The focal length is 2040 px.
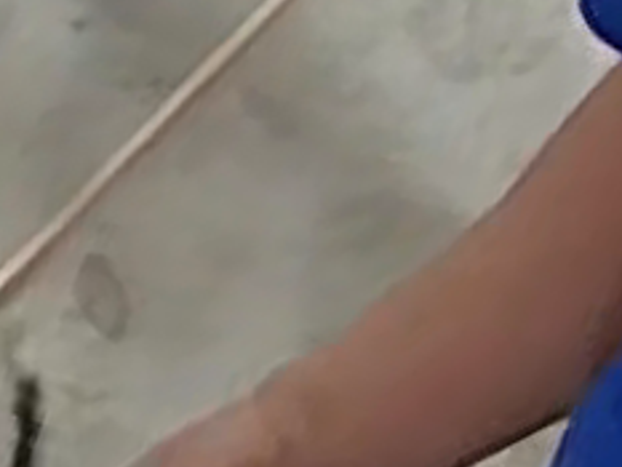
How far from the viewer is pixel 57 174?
1608 millimetres

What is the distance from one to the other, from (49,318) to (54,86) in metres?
0.198

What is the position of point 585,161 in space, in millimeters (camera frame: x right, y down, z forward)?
(77, -20, 577)

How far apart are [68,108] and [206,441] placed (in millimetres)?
1007

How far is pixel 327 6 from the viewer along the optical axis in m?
1.628

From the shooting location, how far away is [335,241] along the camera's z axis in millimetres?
1588

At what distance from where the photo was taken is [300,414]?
64.4 centimetres

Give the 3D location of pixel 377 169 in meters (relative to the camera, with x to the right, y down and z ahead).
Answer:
(0.052, -0.050, 1.581)

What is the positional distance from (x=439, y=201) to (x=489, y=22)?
0.564 feet

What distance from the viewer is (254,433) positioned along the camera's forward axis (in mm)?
649

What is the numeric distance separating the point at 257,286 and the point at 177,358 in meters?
0.085

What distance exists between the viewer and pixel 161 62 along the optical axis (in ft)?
5.462

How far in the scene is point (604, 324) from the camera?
602 mm

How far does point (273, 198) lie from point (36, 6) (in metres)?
0.253

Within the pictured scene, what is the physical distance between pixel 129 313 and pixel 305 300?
0.138 metres

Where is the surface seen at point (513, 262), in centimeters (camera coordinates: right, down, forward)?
(5.9, 0.9, 59.8)

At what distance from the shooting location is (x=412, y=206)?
1.594m

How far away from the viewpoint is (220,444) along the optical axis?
0.654 m
